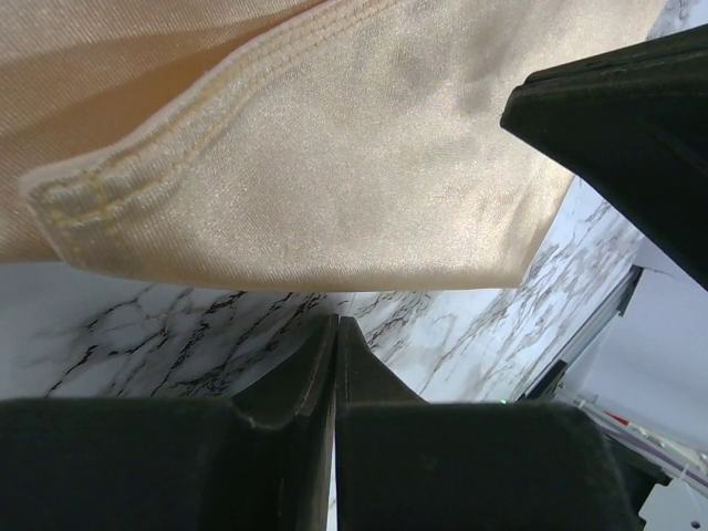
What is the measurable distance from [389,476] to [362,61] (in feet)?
0.316

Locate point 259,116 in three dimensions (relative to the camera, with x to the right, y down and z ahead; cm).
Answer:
(-2.0, -3.2, 8.9)

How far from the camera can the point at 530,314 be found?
0.334 meters

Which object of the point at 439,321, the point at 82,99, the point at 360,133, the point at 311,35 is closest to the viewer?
the point at 82,99

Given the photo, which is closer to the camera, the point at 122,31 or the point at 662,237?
the point at 122,31

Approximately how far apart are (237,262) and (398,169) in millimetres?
60

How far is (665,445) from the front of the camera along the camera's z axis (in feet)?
2.347

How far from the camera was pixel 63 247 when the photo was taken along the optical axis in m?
0.071

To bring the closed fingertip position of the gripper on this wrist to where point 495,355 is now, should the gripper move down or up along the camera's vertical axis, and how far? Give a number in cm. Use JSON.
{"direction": "down", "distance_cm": 4.3}

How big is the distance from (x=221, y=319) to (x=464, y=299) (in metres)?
0.145

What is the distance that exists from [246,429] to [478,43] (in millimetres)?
132

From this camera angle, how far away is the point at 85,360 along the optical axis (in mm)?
94

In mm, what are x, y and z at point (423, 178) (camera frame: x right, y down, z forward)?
(21, -30, 140)

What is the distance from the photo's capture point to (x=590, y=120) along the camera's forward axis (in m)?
0.101

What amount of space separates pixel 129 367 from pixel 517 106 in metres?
0.117

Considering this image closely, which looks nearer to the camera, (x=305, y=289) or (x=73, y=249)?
(x=73, y=249)

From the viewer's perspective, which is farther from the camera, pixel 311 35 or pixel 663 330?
pixel 663 330

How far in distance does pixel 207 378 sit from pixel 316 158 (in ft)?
0.226

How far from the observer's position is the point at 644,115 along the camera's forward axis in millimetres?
92

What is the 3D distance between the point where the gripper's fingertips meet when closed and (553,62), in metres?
0.132

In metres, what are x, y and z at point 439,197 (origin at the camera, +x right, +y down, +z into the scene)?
(0.029, -0.025, 0.150)

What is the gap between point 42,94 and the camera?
66 mm

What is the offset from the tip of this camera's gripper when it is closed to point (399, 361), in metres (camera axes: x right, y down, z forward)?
(0.027, 0.024, 0.058)

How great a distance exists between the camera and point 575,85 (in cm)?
10.3

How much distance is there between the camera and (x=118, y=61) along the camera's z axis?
0.071 m

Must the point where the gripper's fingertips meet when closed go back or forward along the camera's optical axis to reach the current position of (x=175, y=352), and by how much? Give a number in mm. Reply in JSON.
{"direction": "back", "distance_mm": 38}

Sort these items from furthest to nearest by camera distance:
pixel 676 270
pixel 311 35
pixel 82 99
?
1. pixel 676 270
2. pixel 311 35
3. pixel 82 99
